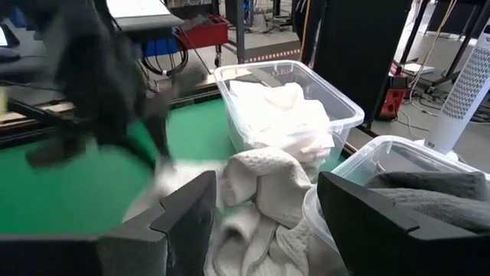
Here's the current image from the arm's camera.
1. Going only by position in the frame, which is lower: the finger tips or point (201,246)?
point (201,246)
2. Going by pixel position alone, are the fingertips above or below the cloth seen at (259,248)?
above
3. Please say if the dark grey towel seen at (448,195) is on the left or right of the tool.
right
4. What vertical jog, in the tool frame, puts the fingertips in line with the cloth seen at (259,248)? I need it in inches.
7.3 in down
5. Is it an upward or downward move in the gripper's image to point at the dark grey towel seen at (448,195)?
down
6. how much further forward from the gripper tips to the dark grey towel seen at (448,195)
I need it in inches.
3.4 in
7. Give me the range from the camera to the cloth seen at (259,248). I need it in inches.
12.4 in
